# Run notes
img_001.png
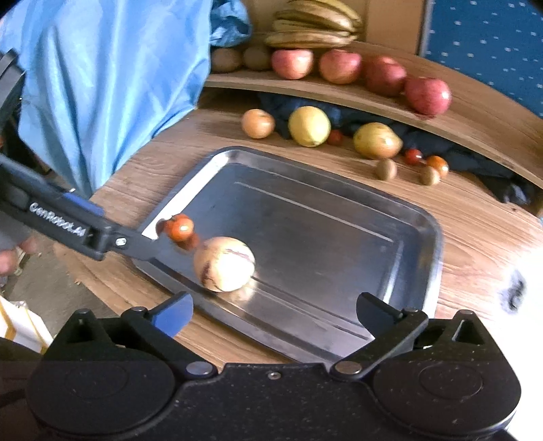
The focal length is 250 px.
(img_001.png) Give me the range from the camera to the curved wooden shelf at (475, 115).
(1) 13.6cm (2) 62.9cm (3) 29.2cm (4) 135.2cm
3
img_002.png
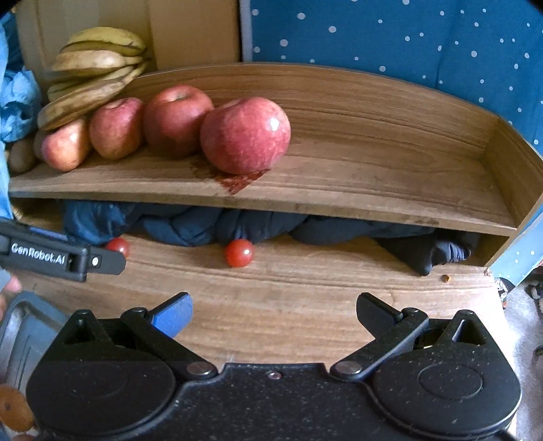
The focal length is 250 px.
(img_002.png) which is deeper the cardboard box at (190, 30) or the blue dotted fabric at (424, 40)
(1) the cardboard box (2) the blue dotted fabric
1
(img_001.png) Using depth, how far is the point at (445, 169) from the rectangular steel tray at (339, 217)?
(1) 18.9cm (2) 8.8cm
1
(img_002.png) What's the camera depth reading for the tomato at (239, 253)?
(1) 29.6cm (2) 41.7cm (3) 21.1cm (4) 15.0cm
3
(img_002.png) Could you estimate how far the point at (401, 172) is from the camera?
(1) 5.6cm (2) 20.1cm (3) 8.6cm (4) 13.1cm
2
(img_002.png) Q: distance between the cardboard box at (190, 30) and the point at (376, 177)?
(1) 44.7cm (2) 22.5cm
2
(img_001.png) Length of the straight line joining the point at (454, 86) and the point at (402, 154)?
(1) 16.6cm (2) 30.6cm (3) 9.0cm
1
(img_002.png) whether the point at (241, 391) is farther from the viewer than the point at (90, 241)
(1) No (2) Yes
1
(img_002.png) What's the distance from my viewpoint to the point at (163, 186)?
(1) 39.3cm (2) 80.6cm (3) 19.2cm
3
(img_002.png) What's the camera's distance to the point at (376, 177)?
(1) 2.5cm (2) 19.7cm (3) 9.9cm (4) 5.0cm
2
